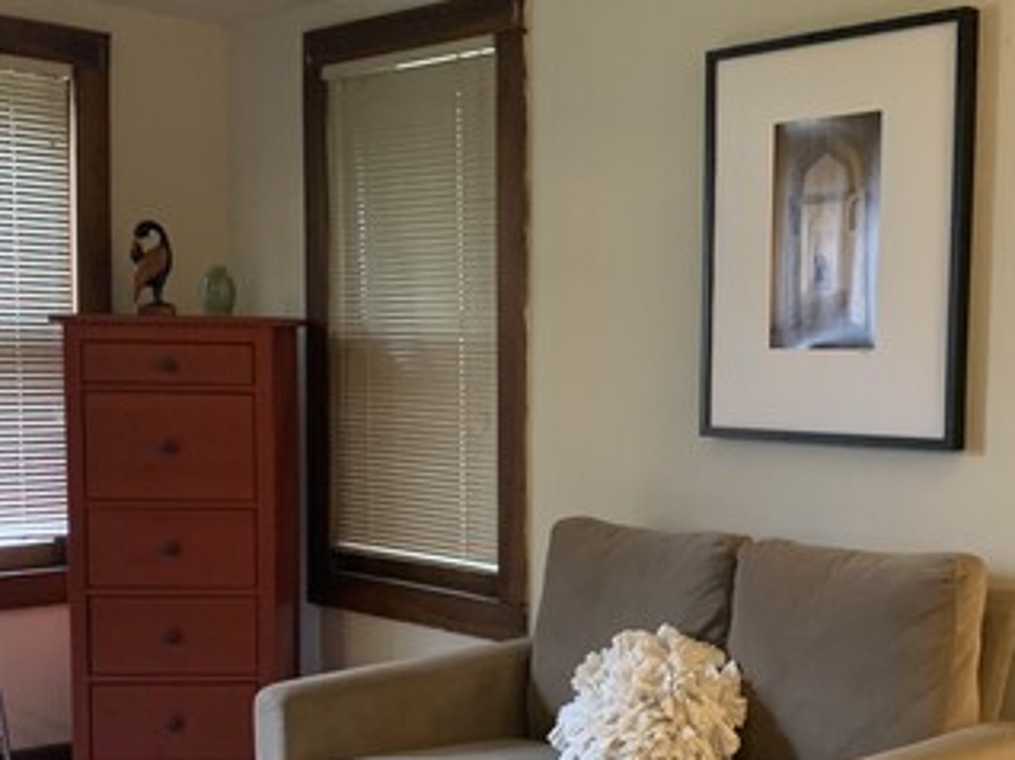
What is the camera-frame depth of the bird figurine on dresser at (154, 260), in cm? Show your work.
Edge pixels: (151, 219), (151, 312)
Actual size across the line of sight ≈ 26.7 cm
Size in the image = 312 − 219 = 93 px
Focal length ≈ 1530 px
Depth = focal length × actual size / size in the image = 1530 × 26.7 / 93 = 439.3 cm
